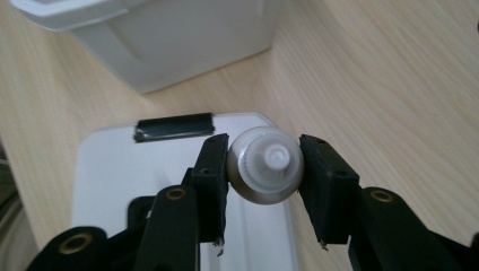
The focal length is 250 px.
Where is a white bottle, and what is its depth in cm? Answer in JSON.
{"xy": [264, 165], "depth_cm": 8.6}
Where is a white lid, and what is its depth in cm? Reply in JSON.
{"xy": [60, 15], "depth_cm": 12.8}
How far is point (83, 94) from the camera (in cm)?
25.5
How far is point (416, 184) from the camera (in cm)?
23.1
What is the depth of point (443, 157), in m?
0.24
